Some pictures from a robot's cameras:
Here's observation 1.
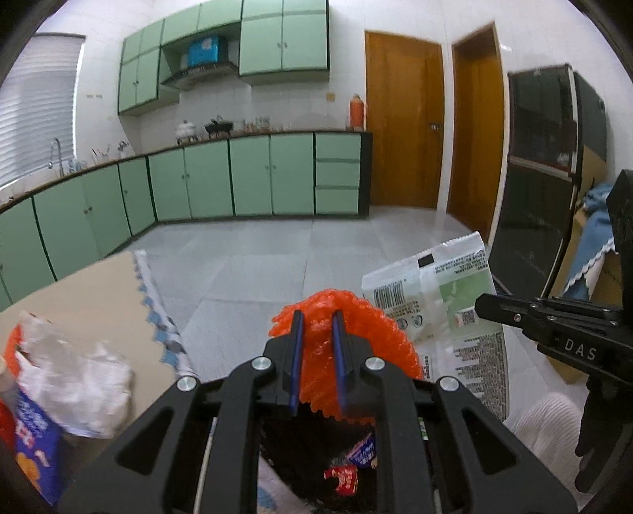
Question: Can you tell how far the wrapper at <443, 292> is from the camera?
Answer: 6.2 in

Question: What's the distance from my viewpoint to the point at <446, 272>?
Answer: 6.2 in

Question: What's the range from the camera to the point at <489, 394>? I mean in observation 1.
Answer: 4.8 in

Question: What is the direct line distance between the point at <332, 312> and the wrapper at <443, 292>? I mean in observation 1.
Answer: 3.5 in

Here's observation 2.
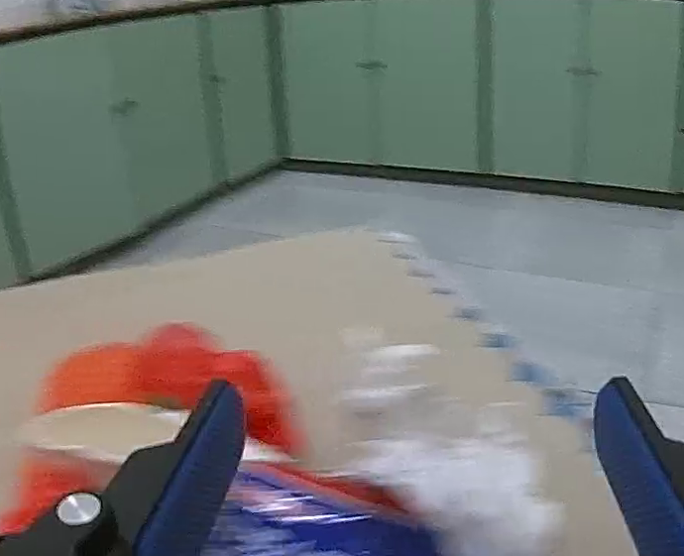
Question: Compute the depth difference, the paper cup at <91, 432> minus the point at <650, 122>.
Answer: -65.7 in

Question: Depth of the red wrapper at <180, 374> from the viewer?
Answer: 11.3 in

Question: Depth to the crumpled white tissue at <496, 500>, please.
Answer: 7.3 in

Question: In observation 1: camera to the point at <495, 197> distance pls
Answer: 69.4 in

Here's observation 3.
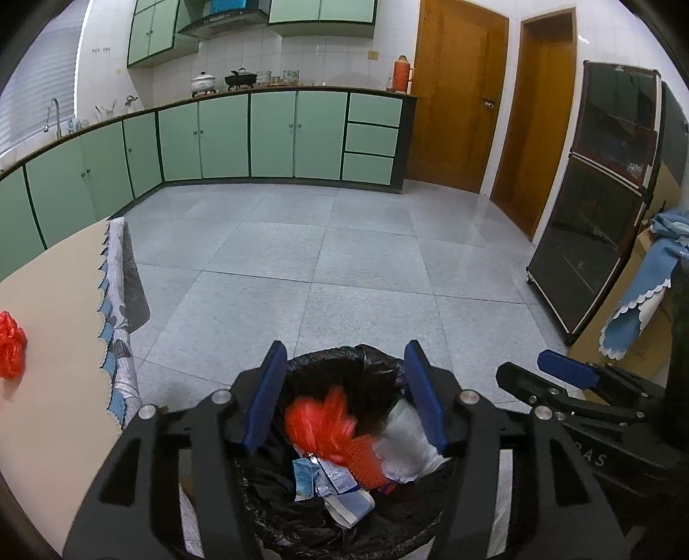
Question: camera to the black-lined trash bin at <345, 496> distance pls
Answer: 14.5 in

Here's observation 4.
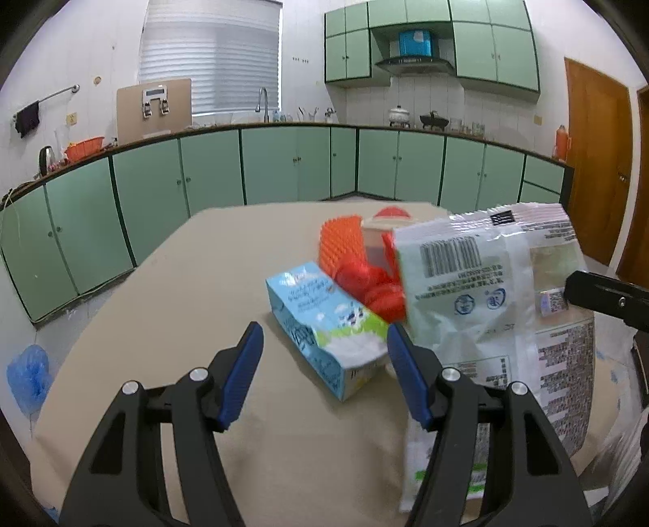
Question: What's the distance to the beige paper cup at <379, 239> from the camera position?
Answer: 8.3 in

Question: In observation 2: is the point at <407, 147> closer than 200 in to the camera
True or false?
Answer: true

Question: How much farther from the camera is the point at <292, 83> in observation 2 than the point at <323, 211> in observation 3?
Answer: 38.8 in

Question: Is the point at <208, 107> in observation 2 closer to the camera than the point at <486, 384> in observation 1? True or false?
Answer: false

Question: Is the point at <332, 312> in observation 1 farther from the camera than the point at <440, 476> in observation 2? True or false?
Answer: false

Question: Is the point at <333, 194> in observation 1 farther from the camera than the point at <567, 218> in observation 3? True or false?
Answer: true

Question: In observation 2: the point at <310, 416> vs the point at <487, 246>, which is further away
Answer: the point at <487, 246>

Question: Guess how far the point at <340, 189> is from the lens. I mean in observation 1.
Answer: 79.0 in

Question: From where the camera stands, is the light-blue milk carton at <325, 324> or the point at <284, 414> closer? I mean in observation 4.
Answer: the point at <284, 414>

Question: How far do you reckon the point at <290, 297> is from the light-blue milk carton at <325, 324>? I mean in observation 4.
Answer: 1.6 in

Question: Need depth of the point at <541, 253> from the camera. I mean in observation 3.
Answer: 42.7 in

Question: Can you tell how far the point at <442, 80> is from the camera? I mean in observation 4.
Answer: 76.2 in

